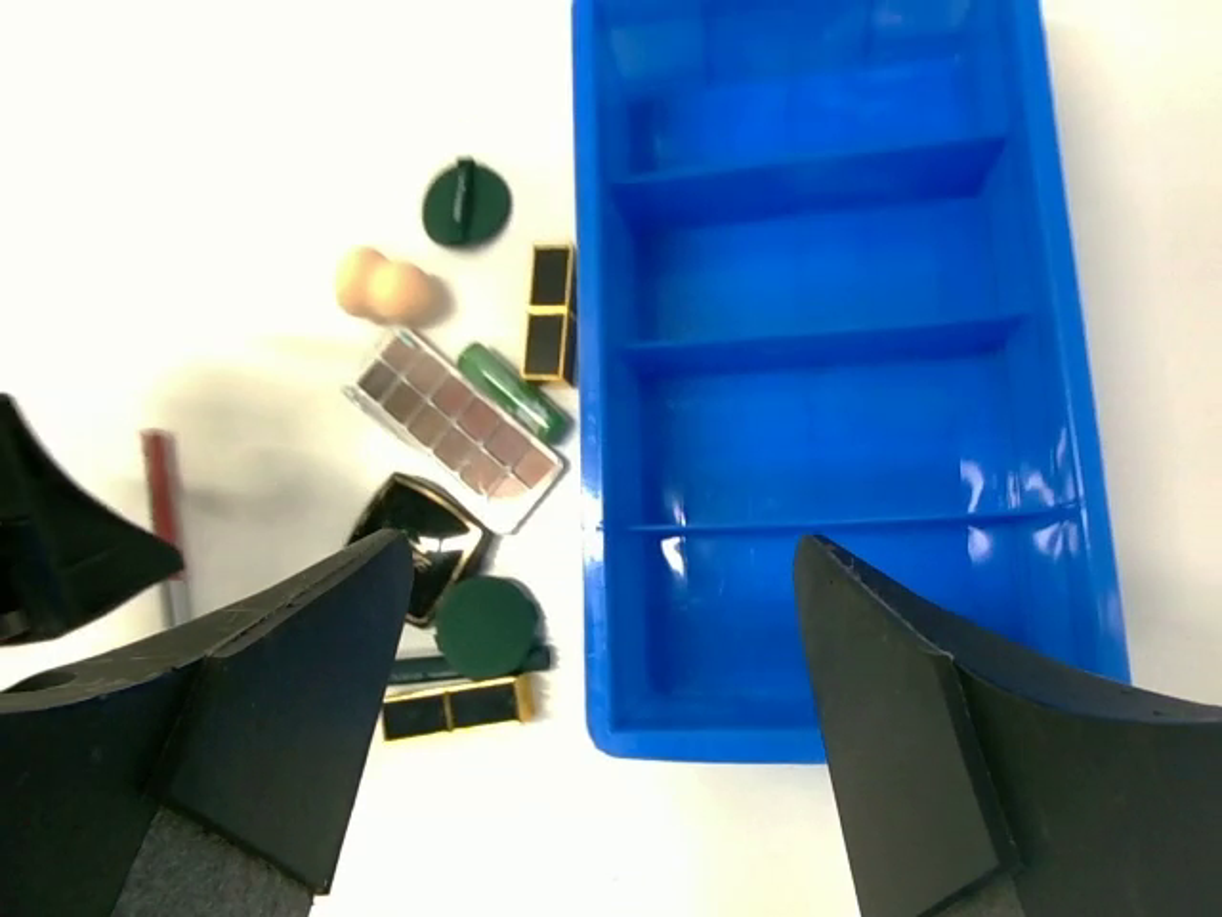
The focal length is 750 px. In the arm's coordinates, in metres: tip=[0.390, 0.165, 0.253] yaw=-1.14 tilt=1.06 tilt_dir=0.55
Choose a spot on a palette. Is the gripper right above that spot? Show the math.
Palette: at (499, 469)
Spot straight below the gripper: (715, 572)
Gap right in the image ~ -0.115 m
Gap up in the image ~ 0.055 m
Image right, in the arm's axes = (cos(yaw), sin(yaw)) = (cos(-1.14), sin(-1.14)) = (0.418, -0.909)
Image up, in the arm's axes = (-sin(yaw), cos(yaw)) = (0.909, 0.418)
Move = gap right * image right + gap up * image up = -0.115 * (0.418, -0.909) + 0.055 * (0.909, 0.418) = (0.002, 0.128) m
Target = tip + move = (0.390, 0.165) + (0.002, 0.128) = (0.392, 0.293) m
Distance to move = sqrt(0.002**2 + 0.128**2) = 0.128 m
Lined up (within 0.02 m)? 0.128 >= 0.02, so no
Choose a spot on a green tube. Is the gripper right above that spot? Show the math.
Green tube: at (482, 363)
Spot straight below the gripper: (715, 572)
Gap right in the image ~ -0.121 m
Gap up in the image ~ 0.110 m
Image right, in the arm's axes = (cos(yaw), sin(yaw)) = (cos(-1.14), sin(-1.14)) = (0.418, -0.909)
Image up, in the arm's axes = (-sin(yaw), cos(yaw)) = (0.909, 0.418)
Move = gap right * image right + gap up * image up = -0.121 * (0.418, -0.909) + 0.110 * (0.909, 0.418) = (0.049, 0.156) m
Target = tip + move = (0.390, 0.165) + (0.049, 0.156) = (0.439, 0.321) m
Distance to move = sqrt(0.049**2 + 0.156**2) = 0.164 m
Lined up (within 0.02 m)? 0.164 >= 0.02, so no
